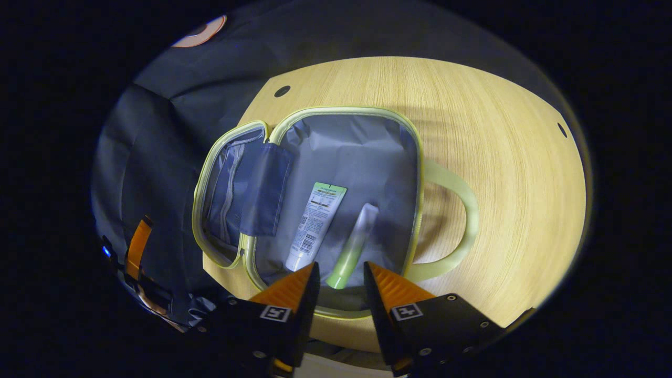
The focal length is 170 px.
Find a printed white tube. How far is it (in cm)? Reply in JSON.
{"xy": [315, 225], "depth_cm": 22.7}
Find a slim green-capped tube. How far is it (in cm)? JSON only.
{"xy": [354, 244], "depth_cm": 20.0}
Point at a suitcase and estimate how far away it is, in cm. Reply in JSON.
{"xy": [415, 157], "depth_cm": 17.0}
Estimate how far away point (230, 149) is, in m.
0.32
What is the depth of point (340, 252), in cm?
21.6
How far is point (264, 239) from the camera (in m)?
0.23
